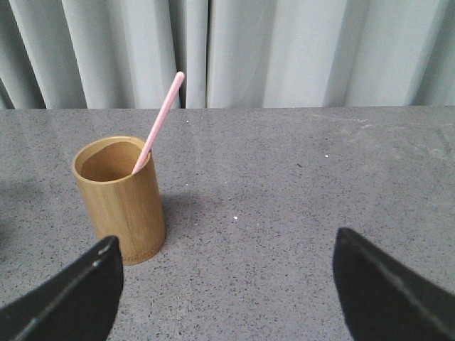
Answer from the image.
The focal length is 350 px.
**Question:** Do you know how wide the bamboo holder at pixel (x=121, y=199) is (cm)? Reply in plain English.
**Answer:** About 7.4 cm, judging by the image.

**Question:** If you measured the bamboo holder at pixel (x=121, y=199) with a tape, what would you get along its longest side (cm)? Reply in plain English.
**Answer:** 14.8 cm, roughly.

**Question:** What's the distance from my viewpoint to the pale pink chopstick at pixel (x=161, y=121) (cm)? Reply in plain English.
**Answer:** Estimated at 35.4 cm.

**Question:** What depth would a depth sensor at the camera report for the bamboo holder at pixel (x=121, y=199) (cm)? Reply in plain English.
**Answer:** That's 34.6 cm.

